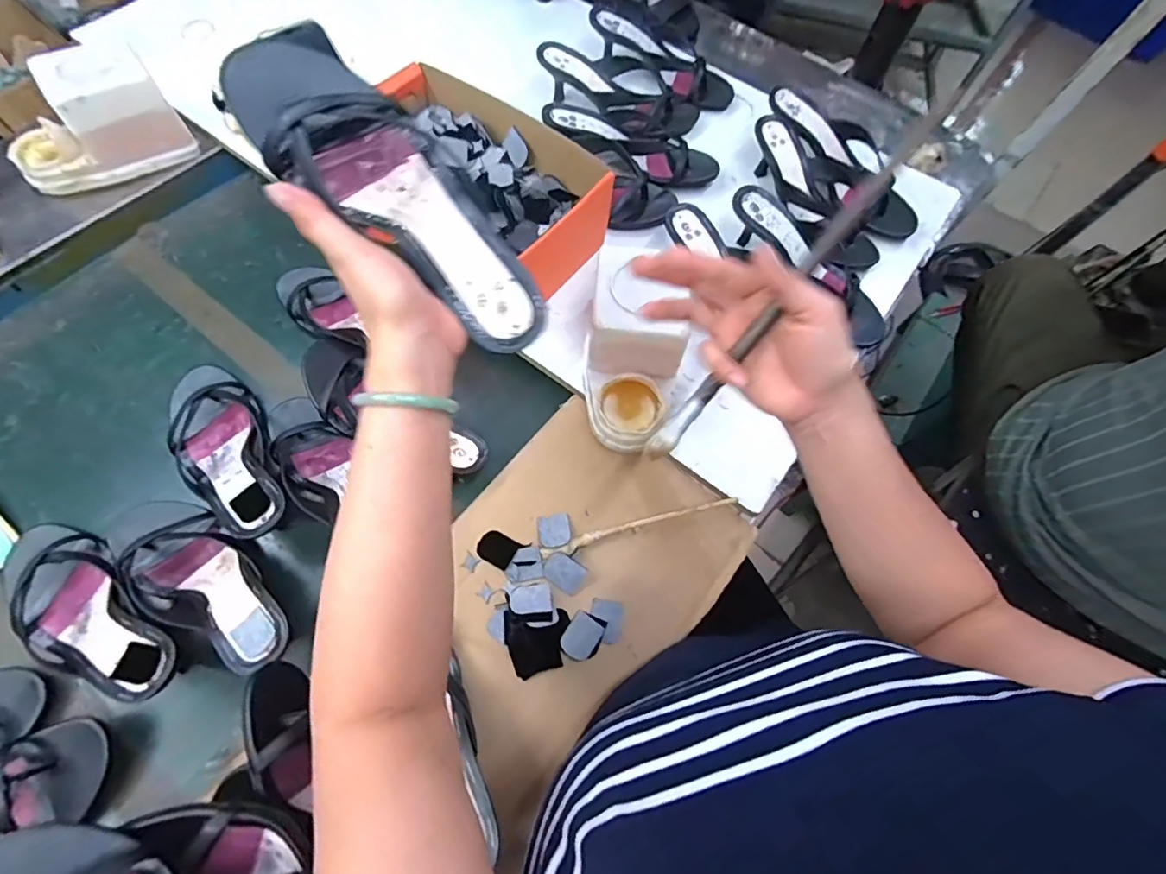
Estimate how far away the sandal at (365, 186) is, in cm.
33.4
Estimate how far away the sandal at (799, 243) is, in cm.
63.0
